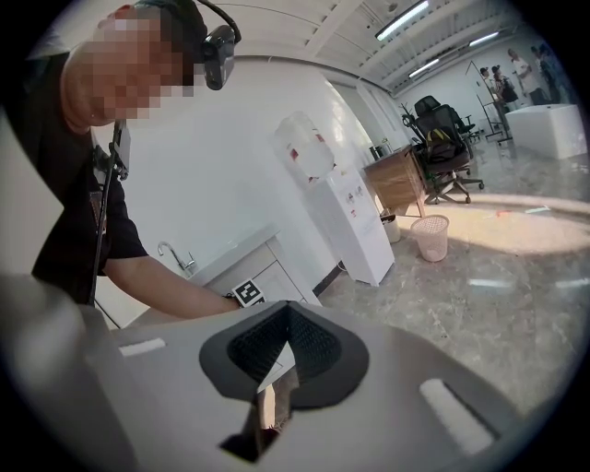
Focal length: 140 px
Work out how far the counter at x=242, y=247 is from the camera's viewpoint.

In camera coordinates, the counter at x=242, y=247 has a depth of 47.7 centimetres.

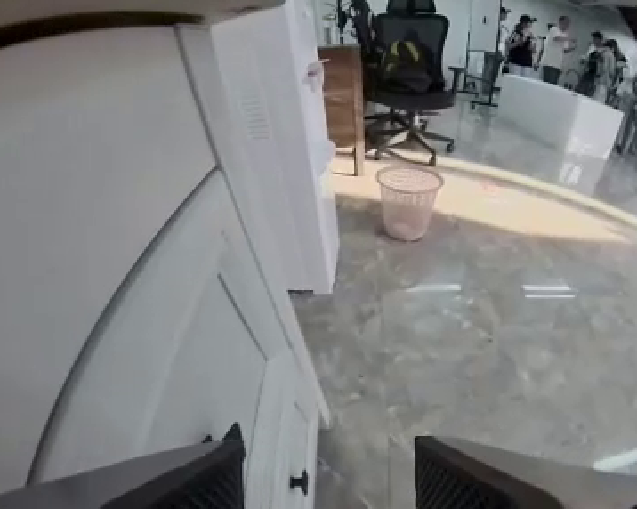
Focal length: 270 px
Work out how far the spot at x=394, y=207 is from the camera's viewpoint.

In camera coordinates, the spot at x=394, y=207 has a depth of 109.6 centimetres.

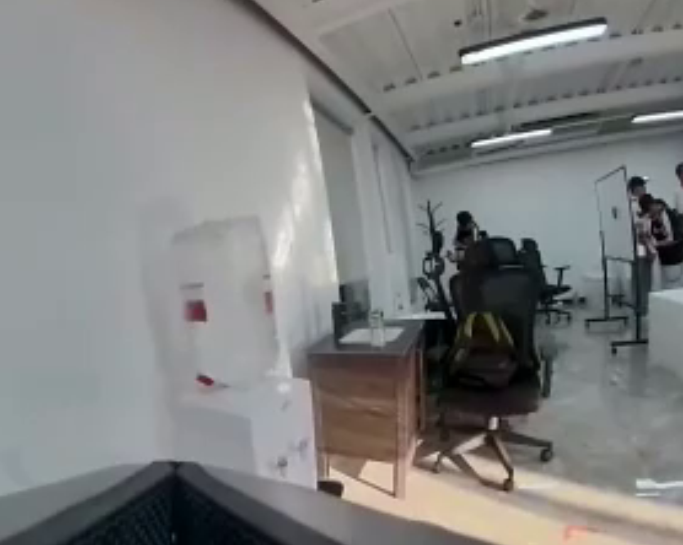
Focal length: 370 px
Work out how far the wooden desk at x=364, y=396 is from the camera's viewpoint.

In camera coordinates, the wooden desk at x=364, y=396 has a depth of 180.0 centimetres.

